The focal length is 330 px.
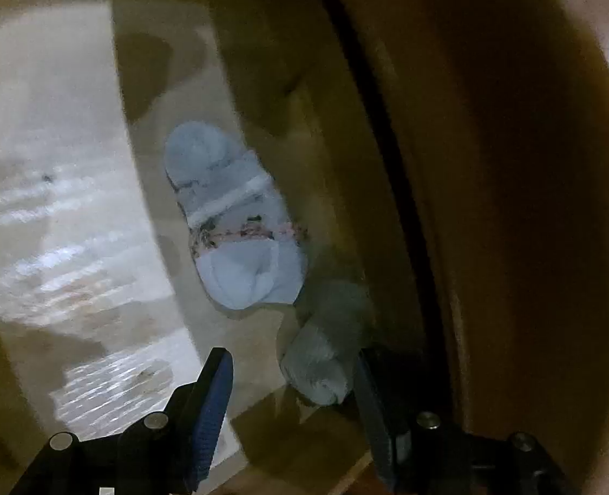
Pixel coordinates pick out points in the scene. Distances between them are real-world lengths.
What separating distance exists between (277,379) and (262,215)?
0.11 metres

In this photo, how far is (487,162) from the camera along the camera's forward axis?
100 millimetres

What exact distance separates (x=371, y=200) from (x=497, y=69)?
0.17m

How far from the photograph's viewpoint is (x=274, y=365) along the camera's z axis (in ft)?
0.71

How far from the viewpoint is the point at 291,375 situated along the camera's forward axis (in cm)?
22.3

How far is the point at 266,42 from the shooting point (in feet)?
0.80

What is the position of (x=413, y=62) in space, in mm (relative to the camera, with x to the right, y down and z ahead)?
(42, -71, 109)

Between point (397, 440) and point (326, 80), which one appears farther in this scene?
point (326, 80)

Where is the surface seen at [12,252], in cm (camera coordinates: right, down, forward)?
(-13.8, -0.1, 11.4)

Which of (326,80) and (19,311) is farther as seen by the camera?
(326,80)

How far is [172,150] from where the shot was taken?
18.1 centimetres

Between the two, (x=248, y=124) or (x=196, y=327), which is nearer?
(x=196, y=327)

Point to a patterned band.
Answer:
[237, 228]

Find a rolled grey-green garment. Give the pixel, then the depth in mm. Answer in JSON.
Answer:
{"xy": [321, 364], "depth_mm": 222}

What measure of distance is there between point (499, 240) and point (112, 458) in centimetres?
13.8

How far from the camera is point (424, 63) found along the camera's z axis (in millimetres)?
106

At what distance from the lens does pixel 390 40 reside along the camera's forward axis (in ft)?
0.37

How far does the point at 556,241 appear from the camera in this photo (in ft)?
0.28

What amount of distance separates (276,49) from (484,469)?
11.87 inches
